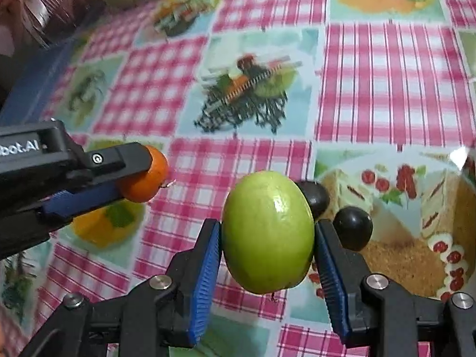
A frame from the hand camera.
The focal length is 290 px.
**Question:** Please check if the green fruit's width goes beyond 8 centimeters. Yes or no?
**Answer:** No.

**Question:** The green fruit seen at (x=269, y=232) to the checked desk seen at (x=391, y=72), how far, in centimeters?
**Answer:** 16.7 centimeters.

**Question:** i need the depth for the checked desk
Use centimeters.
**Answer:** 20.6 centimeters.

